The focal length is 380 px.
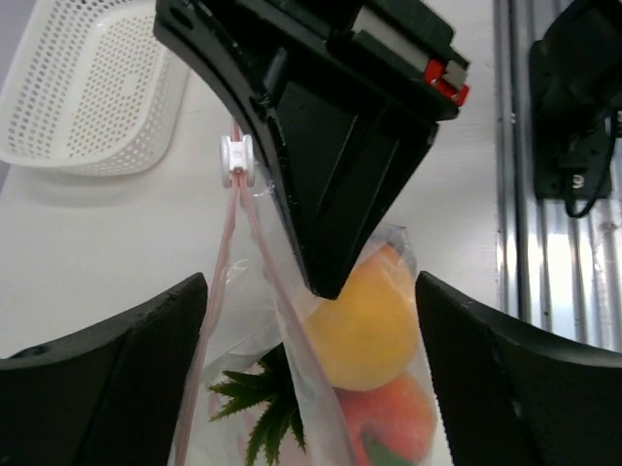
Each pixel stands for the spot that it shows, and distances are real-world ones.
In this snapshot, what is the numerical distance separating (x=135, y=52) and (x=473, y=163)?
1.711 ft

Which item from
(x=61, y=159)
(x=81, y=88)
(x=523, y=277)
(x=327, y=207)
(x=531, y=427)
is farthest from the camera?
(x=81, y=88)

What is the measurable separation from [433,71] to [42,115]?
0.606 meters

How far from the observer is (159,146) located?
498 mm

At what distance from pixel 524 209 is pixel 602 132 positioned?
4.36 inches

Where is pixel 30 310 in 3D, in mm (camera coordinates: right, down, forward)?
(-364, 108, 490)

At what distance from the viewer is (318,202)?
0.134m

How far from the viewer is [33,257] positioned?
51.6cm

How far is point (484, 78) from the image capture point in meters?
0.461

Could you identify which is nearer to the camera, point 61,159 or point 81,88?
point 61,159

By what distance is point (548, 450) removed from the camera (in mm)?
70

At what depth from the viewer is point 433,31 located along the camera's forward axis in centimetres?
11.5

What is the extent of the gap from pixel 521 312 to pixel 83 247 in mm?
530

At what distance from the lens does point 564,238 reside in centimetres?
38.4

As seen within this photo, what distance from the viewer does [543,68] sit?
1.422 feet

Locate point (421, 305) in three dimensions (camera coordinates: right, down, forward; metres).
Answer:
(0.041, 0.029, 0.144)

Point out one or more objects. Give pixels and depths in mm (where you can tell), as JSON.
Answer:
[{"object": "small white slider", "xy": [236, 161], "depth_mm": 136}, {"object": "small toy fruits", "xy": [365, 324]}]

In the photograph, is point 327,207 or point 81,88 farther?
point 81,88
